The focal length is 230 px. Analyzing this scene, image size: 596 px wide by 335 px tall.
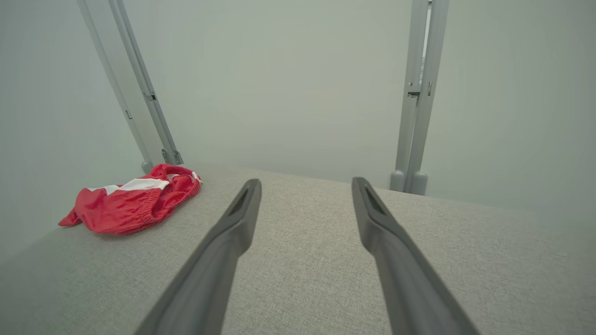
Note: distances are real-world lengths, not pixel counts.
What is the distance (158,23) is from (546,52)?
103.7 cm

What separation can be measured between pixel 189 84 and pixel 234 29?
0.285 m

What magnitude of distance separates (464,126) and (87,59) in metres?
1.119

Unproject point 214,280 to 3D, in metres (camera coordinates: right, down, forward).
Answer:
(-0.023, 0.032, 0.064)

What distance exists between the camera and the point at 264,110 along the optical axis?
0.758 metres

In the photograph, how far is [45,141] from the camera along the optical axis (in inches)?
24.59

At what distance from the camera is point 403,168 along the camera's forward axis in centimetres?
67.1

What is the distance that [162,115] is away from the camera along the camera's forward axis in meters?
0.961

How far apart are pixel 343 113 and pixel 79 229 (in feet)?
2.124

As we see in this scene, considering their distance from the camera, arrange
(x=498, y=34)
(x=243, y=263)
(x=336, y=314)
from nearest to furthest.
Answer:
(x=336, y=314), (x=243, y=263), (x=498, y=34)

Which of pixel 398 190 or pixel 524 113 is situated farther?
pixel 398 190

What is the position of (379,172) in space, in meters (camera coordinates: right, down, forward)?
(0.252, 0.015, 0.703)

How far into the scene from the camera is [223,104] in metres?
0.811

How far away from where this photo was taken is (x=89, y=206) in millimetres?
397

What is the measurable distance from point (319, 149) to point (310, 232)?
44.9 cm

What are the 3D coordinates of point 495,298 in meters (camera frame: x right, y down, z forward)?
(0.200, 0.132, 0.221)

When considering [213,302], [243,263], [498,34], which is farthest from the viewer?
[498,34]

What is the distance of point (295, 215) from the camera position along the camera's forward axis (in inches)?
14.52

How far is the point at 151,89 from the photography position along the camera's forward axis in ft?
2.986

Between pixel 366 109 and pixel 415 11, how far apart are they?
23.8cm

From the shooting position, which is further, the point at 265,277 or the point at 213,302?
the point at 265,277

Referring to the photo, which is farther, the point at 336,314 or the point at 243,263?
the point at 243,263

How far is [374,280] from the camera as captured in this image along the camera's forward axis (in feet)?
0.838
